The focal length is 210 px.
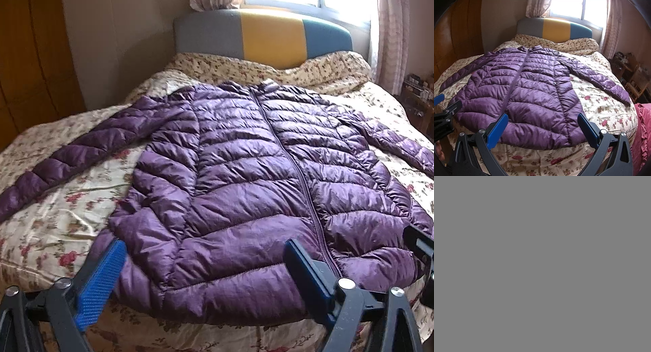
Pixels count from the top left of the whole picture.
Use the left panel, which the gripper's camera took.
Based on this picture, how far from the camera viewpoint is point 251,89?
56.0 cm

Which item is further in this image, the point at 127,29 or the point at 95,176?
the point at 127,29

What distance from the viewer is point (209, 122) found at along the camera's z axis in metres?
0.387

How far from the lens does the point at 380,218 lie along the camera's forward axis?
0.627 ft

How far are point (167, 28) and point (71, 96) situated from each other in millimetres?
944

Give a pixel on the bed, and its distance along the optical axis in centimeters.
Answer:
(37, 229), 22.9 centimeters

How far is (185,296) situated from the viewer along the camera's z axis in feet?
0.491

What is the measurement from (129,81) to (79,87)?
48.9 cm

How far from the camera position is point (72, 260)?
0.638 ft

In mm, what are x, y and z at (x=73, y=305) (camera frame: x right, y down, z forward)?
(-56, 51, 55)

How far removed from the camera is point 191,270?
0.167 m

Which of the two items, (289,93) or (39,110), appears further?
(39,110)

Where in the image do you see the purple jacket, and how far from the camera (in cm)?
[256,176], 26.4 cm

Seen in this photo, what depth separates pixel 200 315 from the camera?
139 mm

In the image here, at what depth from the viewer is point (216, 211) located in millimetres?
220

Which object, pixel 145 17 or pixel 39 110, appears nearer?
pixel 39 110

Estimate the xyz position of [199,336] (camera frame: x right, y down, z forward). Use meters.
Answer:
(-0.015, 0.157, 0.159)

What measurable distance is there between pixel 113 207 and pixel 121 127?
195 mm

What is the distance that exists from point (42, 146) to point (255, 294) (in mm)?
665
